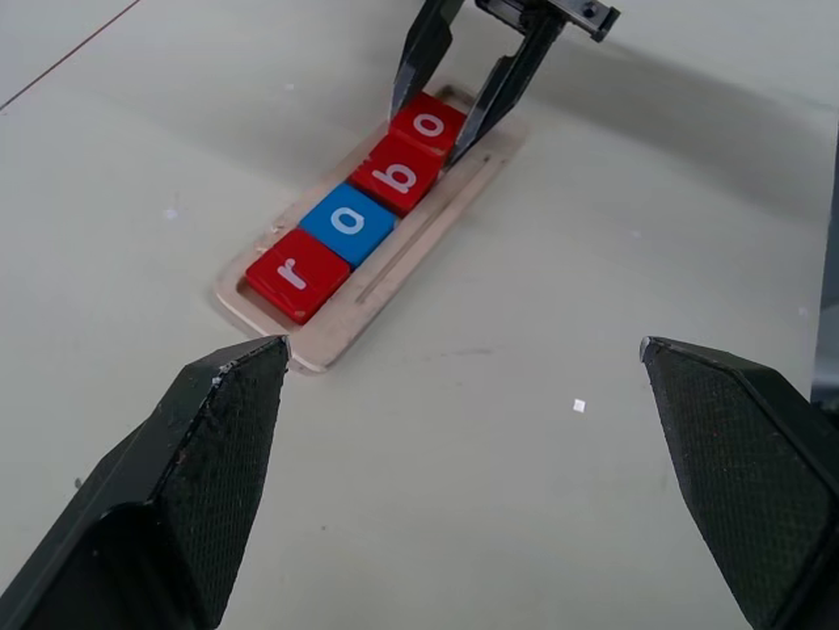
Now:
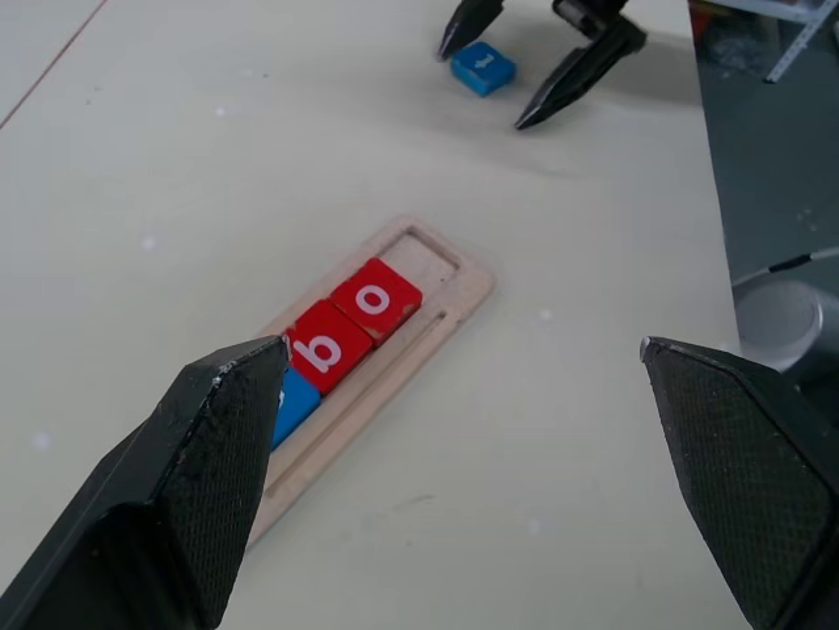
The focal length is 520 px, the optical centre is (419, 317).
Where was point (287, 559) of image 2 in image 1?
[337, 355]
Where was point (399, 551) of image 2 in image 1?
[435, 380]
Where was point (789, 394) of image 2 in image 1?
on the gripper
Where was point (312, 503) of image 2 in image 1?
[370, 319]
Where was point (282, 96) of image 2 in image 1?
out of view
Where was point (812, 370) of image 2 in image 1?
out of view
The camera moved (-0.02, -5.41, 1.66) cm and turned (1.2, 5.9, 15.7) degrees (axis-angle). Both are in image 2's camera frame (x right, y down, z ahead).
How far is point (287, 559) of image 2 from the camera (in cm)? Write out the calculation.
Same point in image 1: (337, 355)
Lens distortion: small
With the camera's turn undone = (337, 355) rotated by (-1.2, -5.9, -15.7) degrees = (297, 395)
Shift in y = 395 - 559 = -164 px
Pixels from centre = 395 - 317 = 78 px
Depth = (focal length · move down - pixels from centre · move ahead) / shift = (520 · (-5.41) - 78 · 1.66) / (-164) = (-2813.2 - 129.48) / (-164) = -2942.68 / (-164) = 17.9 cm
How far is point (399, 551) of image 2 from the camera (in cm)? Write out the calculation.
Same point in image 1: (435, 380)
Lens distortion: small
With the camera's turn undone = (435, 380) rotated by (-1.2, -5.9, -15.7) degrees = (400, 392)
Shift in y = 392 - 551 = -159 px
Pixels from centre = 392 - 317 = 75 px
Depth = (focal length · move down - pixels from centre · move ahead) / shift = (520 · (-5.41) - 75 · 1.66) / (-159) = (-2813.2 - 124.5) / (-159) = -2937.7 / (-159) = 18.5 cm
